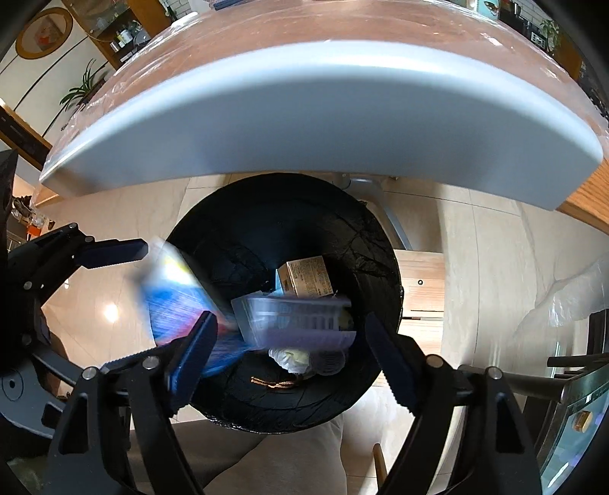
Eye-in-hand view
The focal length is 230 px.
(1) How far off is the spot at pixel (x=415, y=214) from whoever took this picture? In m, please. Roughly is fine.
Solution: roughly 0.84 m
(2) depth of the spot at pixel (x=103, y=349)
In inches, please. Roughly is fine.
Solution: roughly 36 in
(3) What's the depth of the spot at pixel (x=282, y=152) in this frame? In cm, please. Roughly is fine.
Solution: roughly 6 cm
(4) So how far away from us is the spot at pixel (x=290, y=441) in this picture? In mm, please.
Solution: roughly 379 mm
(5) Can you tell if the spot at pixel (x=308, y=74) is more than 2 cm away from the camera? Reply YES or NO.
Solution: YES
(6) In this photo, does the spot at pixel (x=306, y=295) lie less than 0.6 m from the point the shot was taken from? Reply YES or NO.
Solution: YES
